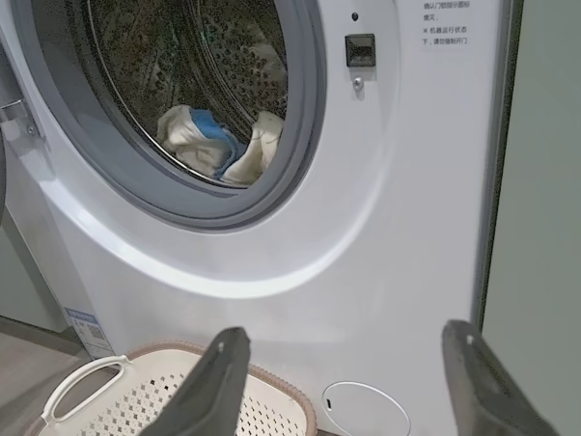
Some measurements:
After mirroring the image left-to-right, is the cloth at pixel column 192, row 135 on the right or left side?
right
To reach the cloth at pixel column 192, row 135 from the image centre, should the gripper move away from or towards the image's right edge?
away from
